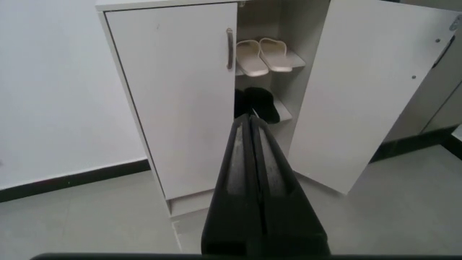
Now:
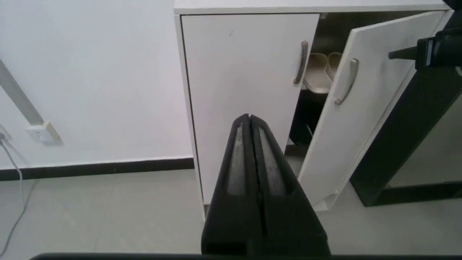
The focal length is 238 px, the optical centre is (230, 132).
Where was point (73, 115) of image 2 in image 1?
[12, 130]
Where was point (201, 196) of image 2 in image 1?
[161, 192]
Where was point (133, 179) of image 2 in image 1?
[92, 189]
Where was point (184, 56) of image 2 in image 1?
[115, 52]
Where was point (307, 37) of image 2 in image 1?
[231, 24]
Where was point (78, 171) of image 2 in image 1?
[27, 191]
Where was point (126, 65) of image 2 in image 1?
[65, 71]
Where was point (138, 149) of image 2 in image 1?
[92, 158]
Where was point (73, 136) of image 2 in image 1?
[16, 153]
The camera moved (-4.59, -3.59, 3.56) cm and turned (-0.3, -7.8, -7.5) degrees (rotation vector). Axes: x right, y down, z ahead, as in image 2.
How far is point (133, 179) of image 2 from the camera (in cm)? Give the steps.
In image 1: (92, 189)
Lens distortion: small
Without the rotation = (92, 189) rotated by (0.3, 7.8, 7.5) degrees = (127, 169)
Shift in y = 169 - 179 = -10 px
Pixels from centre = 169 - 132 = 37 px
Depth = (focal length * move down - pixels from centre * move ahead) / shift = (238 * (-3.59) - 37 * 3.56) / (-10) = (-854.42 - 131.72) / (-10) = -986.14 / (-10) = 98.6 cm
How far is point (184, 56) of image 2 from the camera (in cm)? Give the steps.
In image 1: (115, 52)
Lens distortion: small
Without the rotation = (115, 52) rotated by (0.3, 7.8, 7.5) degrees = (163, 43)
Shift in x = 163 - 184 = -21 px
Pixels from centre = 163 - 230 = -67 px
Depth = (focal length * move right - pixels from centre * move ahead) / shift = (238 * (-4.59) - (-67) * 3.56) / (-21) = (-1092.42 - (-238.52)) / (-21) = -853.9 / (-21) = 40.7 cm
